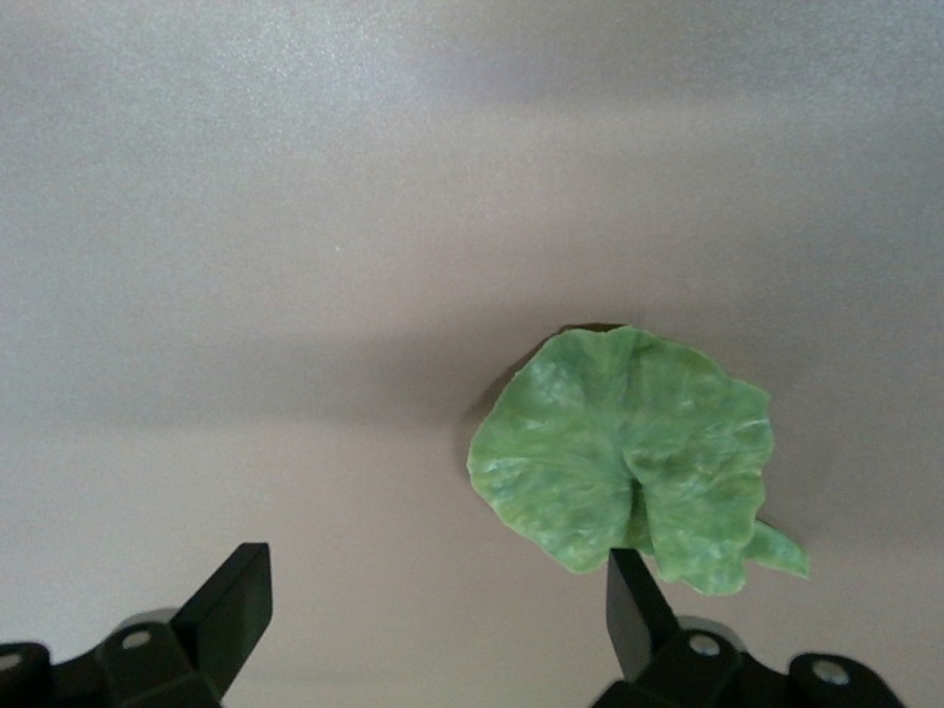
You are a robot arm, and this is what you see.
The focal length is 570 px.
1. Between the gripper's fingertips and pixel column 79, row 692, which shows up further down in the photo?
pixel column 79, row 692
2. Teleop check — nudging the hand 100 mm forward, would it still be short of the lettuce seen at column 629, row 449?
nope
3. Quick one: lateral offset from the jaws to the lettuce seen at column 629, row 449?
right by 70 mm
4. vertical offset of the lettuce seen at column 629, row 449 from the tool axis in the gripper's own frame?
up by 22 mm
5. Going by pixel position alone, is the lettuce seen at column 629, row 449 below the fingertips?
nope
